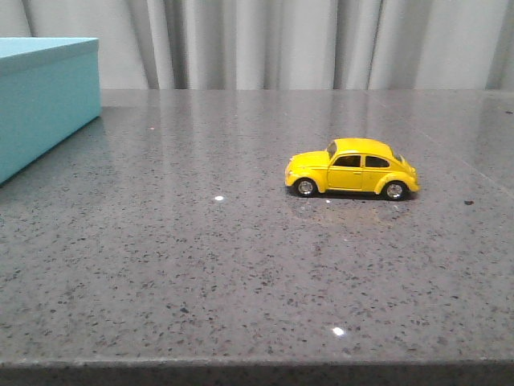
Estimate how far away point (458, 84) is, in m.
0.771
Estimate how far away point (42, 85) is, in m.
0.387
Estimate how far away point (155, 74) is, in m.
0.807
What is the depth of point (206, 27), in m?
0.738
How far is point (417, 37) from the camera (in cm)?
76.5
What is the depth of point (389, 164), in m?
0.304
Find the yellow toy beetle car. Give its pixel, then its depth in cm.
(370, 166), 30.4 cm
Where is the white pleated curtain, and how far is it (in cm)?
(145, 44), 79.1 cm
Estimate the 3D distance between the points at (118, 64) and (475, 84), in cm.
67.6
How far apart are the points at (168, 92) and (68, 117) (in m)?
0.329
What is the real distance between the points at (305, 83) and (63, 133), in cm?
46.0
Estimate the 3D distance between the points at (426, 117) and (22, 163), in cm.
75.0
